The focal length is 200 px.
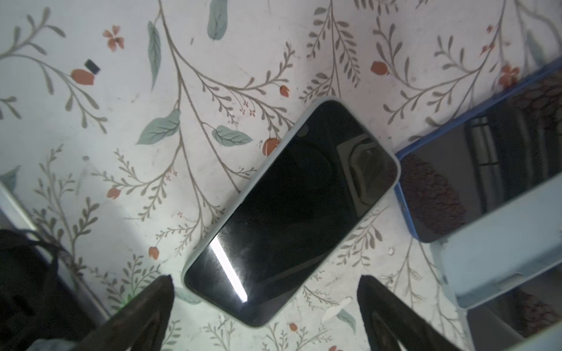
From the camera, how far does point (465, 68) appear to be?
5.44 inches

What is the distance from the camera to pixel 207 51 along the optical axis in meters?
0.11

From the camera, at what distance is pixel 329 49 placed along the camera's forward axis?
119 mm

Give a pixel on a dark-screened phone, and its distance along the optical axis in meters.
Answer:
[291, 212], 0.130 meters

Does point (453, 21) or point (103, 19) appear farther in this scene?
point (453, 21)

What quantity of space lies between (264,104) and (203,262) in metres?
0.10

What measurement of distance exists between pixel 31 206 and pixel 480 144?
0.28 m

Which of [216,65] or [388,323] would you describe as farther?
[216,65]

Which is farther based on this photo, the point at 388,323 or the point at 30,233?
the point at 30,233

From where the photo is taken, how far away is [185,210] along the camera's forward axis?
0.408ft

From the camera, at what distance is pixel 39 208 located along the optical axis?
4.22 inches

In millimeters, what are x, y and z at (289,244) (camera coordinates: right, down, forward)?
(5, 43, 135)

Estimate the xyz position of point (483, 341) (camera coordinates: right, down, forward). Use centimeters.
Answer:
(18.0, 13.9, 19.7)

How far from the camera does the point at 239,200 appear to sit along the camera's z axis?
0.12 m

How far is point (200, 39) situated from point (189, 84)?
0.02 m

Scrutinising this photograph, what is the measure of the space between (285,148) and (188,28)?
7.9 cm

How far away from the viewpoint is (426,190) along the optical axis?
0.15 metres

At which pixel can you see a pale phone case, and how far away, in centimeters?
(395,169), 13.7 centimeters

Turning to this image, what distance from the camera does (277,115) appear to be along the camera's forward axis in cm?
12.2
